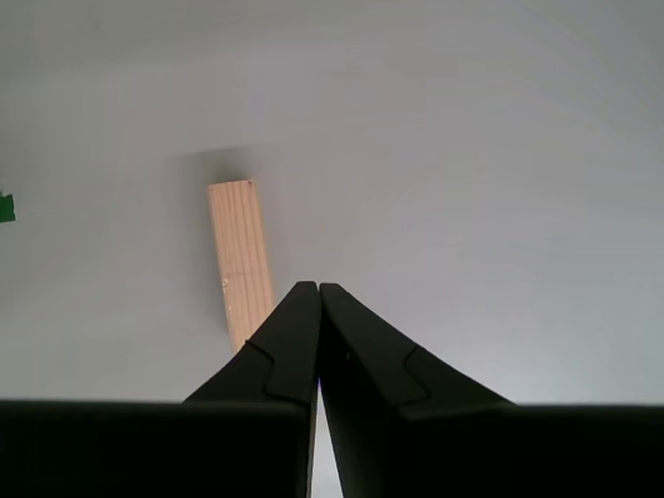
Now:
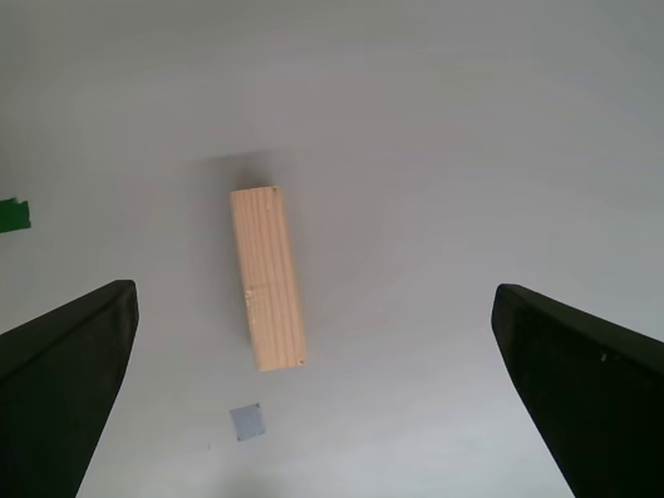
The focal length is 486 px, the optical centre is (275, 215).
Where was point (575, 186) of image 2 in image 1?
[533, 181]
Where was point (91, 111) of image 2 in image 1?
[74, 107]
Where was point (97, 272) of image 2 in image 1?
[80, 263]
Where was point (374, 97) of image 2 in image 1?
[346, 96]
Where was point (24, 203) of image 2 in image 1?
[9, 196]
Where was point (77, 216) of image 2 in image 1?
[60, 209]
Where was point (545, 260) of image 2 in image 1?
[505, 250]
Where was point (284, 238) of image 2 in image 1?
[259, 229]
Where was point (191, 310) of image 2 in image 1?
[171, 299]
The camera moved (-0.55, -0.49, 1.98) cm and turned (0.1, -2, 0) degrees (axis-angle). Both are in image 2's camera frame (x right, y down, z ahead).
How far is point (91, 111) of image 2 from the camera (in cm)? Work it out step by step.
In image 1: (74, 107)
Lens distortion: small
Without the rotation = (74, 107) rotated by (-0.1, 2, 0) degrees = (94, 109)
Disparity in x = 94 - 91 = 3 px, too small to triangulate
Depth: about 39.1 cm
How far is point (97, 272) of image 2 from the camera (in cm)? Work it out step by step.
In image 1: (80, 263)
Lens distortion: small
Without the rotation = (80, 263) rotated by (-0.1, 2, 0) degrees = (99, 263)
Disparity in y = 263 - 272 = -9 px, too small to triangulate
Depth: about 38.4 cm
